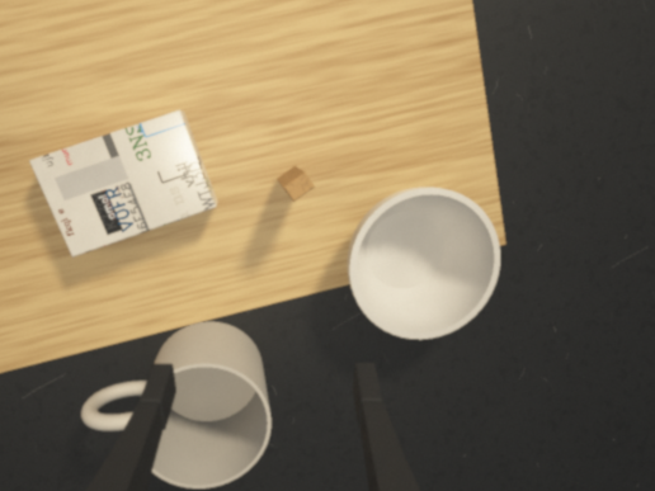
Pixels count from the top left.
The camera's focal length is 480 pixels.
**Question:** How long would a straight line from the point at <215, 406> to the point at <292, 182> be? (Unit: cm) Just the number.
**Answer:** 20

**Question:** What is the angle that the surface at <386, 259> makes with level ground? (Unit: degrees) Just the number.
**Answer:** 0

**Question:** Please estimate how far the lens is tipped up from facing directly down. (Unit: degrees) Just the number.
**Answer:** 17

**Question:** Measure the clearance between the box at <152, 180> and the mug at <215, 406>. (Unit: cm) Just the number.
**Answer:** 8

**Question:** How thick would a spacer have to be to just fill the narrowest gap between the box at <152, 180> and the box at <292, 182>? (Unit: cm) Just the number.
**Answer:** 5

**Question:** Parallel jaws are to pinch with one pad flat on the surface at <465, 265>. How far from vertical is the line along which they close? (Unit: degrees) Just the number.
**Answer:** 60

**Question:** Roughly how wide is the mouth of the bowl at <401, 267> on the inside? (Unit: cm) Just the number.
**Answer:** 10

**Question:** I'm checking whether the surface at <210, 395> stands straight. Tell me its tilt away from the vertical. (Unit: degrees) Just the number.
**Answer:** 90

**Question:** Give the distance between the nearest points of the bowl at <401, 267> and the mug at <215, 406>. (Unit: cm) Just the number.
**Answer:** 8

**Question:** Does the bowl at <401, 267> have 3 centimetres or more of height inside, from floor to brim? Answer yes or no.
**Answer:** Yes

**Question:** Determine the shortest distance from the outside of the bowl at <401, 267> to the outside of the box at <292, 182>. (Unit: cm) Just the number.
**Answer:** 5

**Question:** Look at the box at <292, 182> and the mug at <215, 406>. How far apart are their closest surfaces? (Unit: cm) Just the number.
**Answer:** 11

